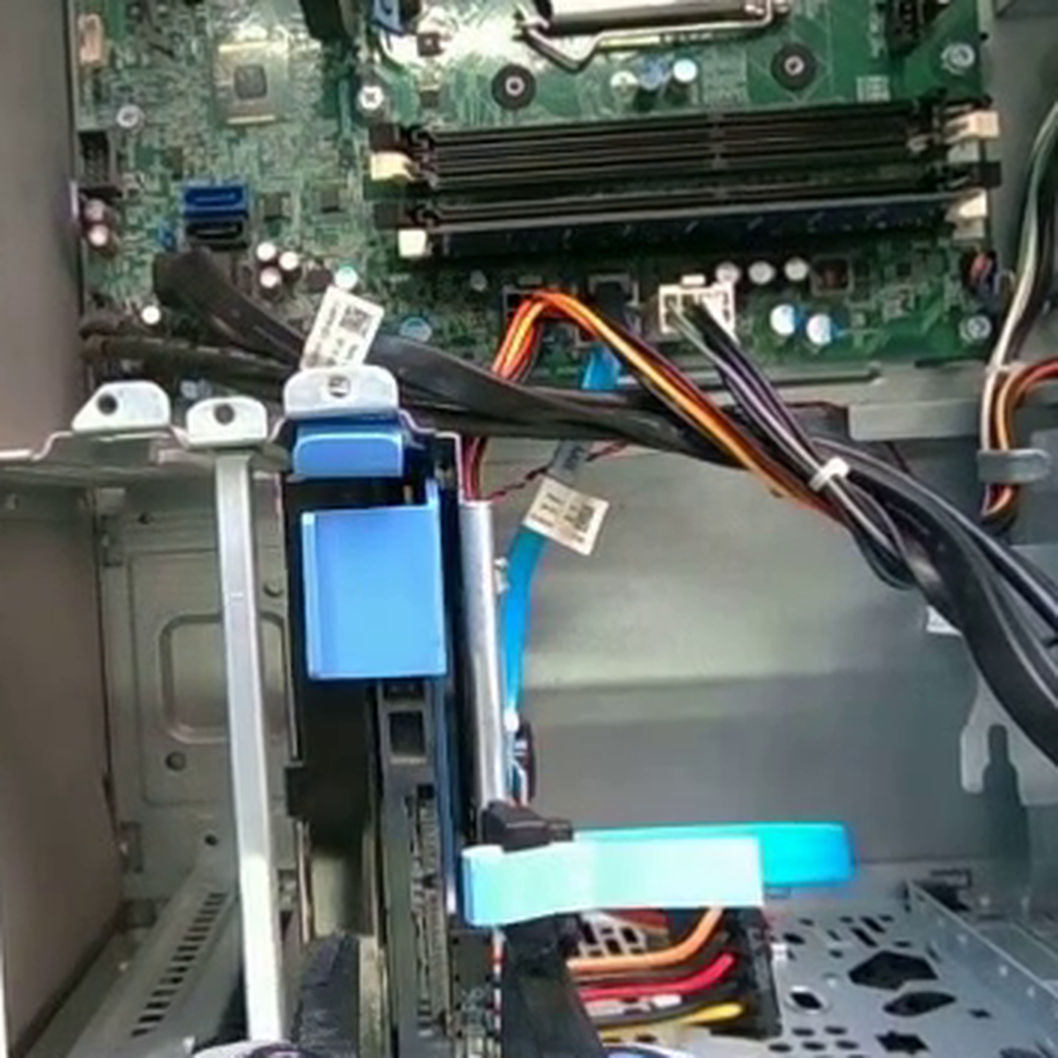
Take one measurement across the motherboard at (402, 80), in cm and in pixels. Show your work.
Physical size ≈ 24.5 cm
Edge pixels: (79, 80), (984, 80)
Size in pixels = 984 − 79 = 905 px
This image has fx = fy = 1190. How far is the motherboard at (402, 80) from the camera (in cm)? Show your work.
Depth = focal length × physical size ÷ size in pixels = 1190 × 24.5 ÷ 905 = 32.2 cm
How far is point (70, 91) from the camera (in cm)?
32.6
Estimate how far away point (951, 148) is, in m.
0.30
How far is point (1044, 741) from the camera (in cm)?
21.5
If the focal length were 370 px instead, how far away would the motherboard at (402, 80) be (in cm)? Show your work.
Depth = focal length × physical size ÷ size in pixels = 370 × 24.5 ÷ 905 = 10.0 cm
